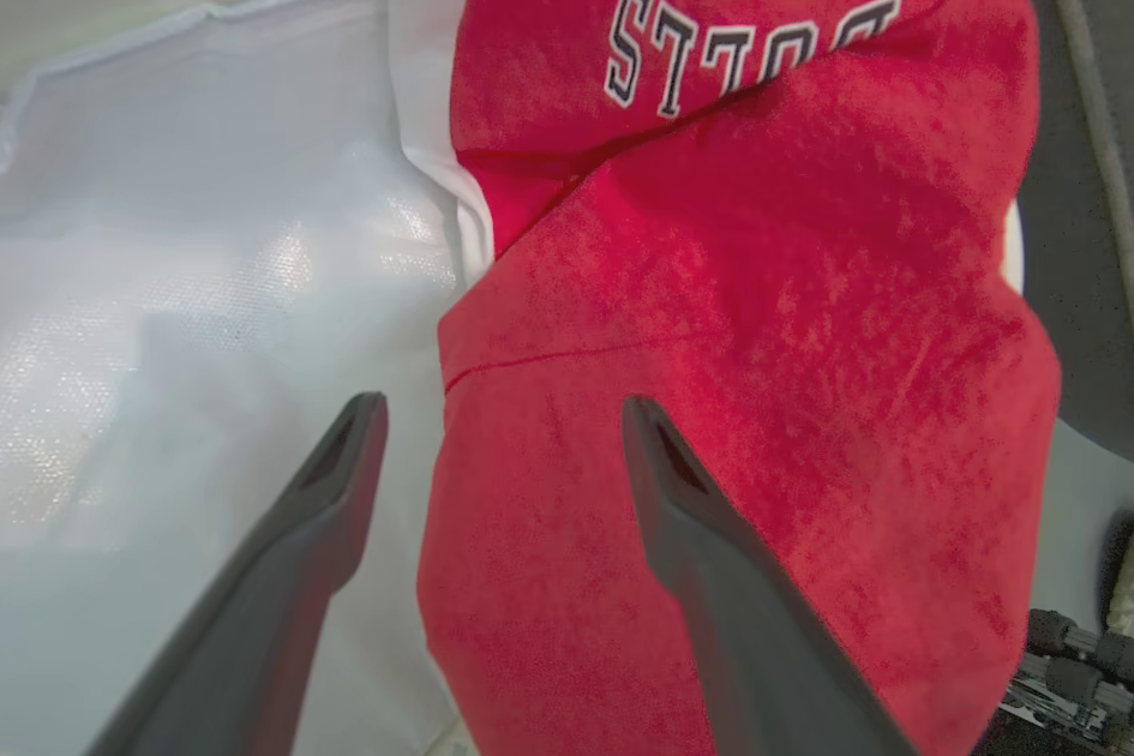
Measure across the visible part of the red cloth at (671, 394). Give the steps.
True size ≈ 14.5 cm
Edge pixels: (445, 405), (1059, 376)
Size in the image = √((1059 − 445)² + (405 − 376)²) = 615 px
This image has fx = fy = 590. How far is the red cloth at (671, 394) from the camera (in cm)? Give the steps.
Distance from the camera = focal length × true size ÷ size in the image = 590 × 14.5 ÷ 615 = 13.9 cm
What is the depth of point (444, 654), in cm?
13.9
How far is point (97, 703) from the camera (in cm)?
15.7
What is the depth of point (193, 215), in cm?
16.4
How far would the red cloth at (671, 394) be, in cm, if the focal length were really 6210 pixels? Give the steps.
Distance from the camera = focal length × true size ÷ size in the image = 6210 × 14.5 ÷ 615 = 146.4 cm
